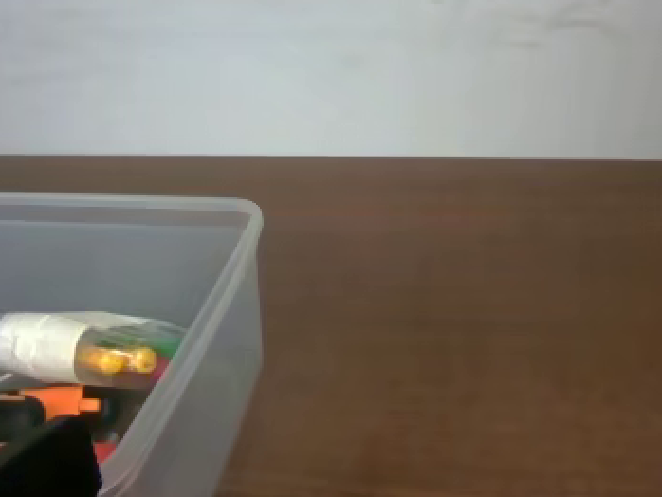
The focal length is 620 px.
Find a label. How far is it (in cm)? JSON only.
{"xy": [33, 349], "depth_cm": 29.7}
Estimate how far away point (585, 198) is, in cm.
54.1
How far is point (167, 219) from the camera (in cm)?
32.9
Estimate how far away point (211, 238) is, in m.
0.330
